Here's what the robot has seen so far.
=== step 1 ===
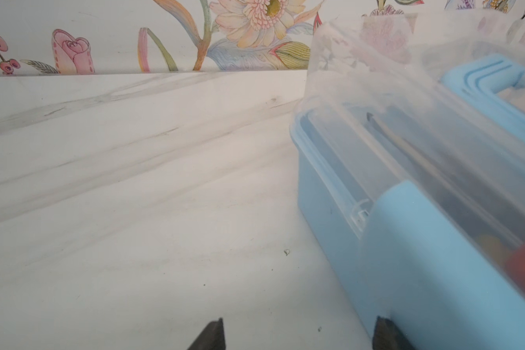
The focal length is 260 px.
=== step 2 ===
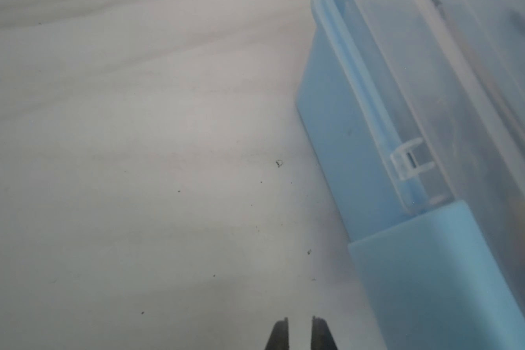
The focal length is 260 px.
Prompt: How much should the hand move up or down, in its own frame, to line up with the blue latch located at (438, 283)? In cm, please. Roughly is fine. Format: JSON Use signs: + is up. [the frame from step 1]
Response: {"up_cm": 4}

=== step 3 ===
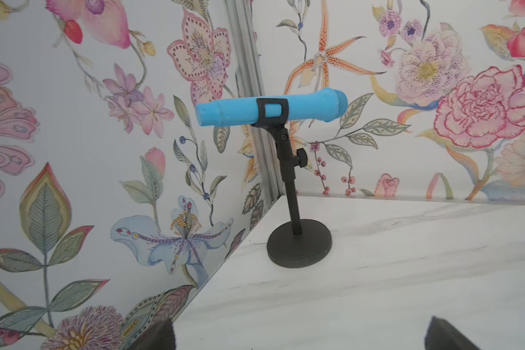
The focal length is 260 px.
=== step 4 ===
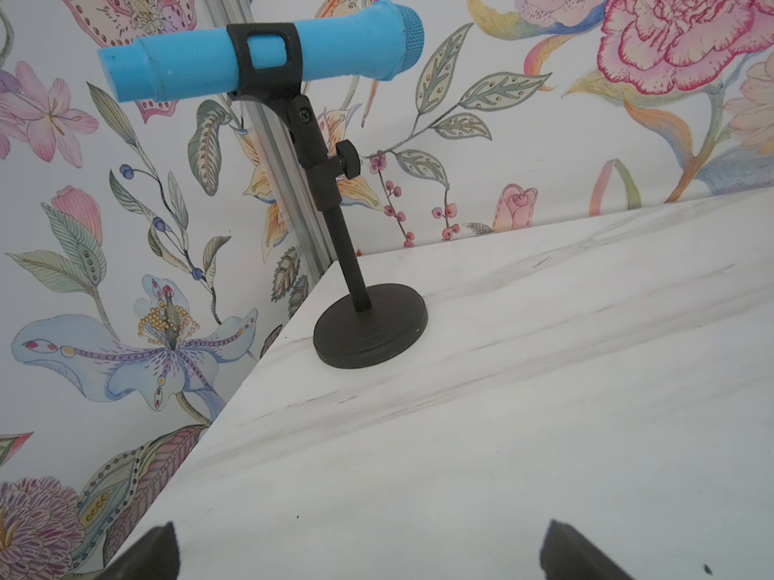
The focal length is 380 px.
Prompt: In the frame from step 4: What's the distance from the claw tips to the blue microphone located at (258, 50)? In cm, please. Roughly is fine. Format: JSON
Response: {"answer_cm": 27}

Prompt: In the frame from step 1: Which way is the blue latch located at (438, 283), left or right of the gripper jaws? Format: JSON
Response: {"answer": "right"}

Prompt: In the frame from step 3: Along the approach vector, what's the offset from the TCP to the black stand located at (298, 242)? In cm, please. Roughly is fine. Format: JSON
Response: {"answer_cm": 29}

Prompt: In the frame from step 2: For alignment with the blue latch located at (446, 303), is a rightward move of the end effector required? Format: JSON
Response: {"answer": true}

